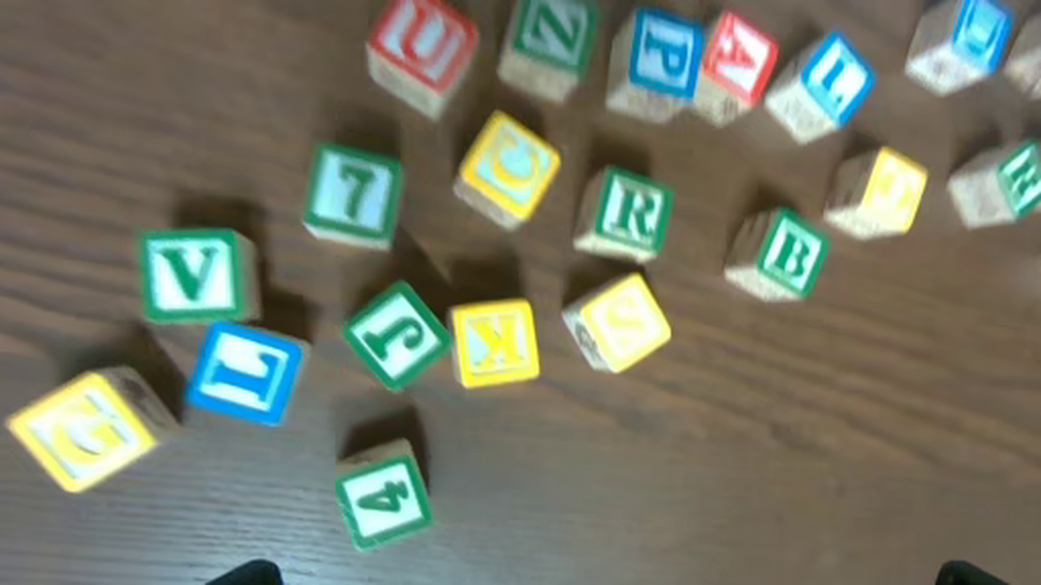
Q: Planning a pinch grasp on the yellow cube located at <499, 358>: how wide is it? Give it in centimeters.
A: 3.1 cm.
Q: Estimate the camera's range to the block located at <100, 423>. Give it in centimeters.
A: 21.4 cm.
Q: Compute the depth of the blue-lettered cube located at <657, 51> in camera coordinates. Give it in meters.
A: 0.266 m.
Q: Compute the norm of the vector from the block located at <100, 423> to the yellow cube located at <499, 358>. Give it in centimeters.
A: 13.3 cm.
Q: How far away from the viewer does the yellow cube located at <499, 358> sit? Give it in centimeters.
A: 25.4 cm.
